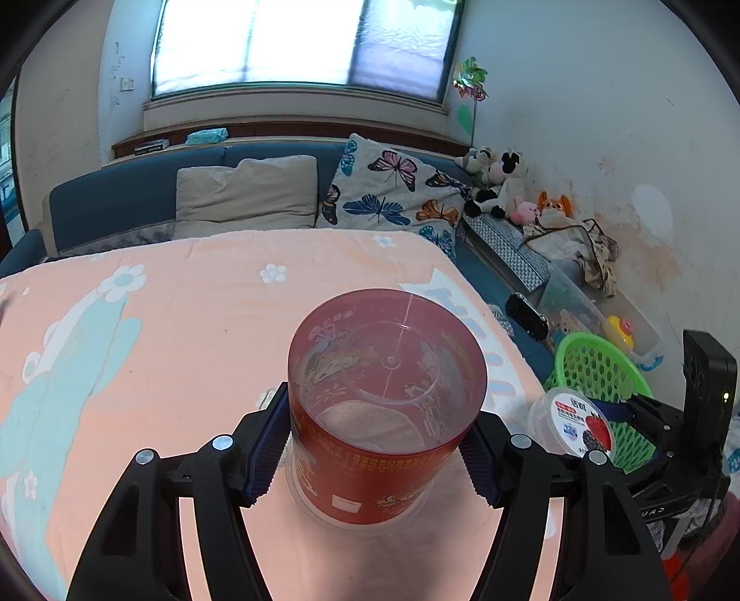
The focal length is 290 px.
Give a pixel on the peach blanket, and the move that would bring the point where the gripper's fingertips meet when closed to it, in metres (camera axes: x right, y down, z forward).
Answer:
[184, 323], offset (-0.224, -0.024, 0.165)

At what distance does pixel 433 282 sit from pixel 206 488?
1.391 ft

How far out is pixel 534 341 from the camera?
83.7 cm

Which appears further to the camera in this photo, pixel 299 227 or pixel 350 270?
pixel 299 227

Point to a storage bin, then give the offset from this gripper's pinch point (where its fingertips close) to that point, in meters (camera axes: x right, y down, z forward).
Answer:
(596, 315), offset (0.629, -0.034, 0.472)

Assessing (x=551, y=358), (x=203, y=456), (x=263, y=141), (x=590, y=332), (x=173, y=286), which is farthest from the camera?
(x=263, y=141)

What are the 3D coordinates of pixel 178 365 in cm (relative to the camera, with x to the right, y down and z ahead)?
(-20.4, 5.4, 25.3)

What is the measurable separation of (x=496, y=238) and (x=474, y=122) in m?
0.795

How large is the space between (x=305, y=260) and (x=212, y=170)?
848 millimetres

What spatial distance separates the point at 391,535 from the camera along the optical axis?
17.5 cm

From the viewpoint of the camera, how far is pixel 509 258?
1.019 metres

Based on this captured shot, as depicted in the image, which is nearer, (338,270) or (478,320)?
(478,320)

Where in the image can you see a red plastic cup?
(383, 407)

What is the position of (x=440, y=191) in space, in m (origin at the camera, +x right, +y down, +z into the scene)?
(0.307, -0.533, 1.126)

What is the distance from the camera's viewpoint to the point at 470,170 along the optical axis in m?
1.203

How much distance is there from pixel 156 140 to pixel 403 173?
4.082 ft

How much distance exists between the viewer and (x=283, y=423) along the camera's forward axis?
0.094 m

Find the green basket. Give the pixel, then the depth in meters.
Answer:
(596, 370), 0.403 meters

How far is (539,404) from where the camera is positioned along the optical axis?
7.45 inches

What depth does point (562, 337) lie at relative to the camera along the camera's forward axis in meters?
0.751

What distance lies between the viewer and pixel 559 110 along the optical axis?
31.27 inches
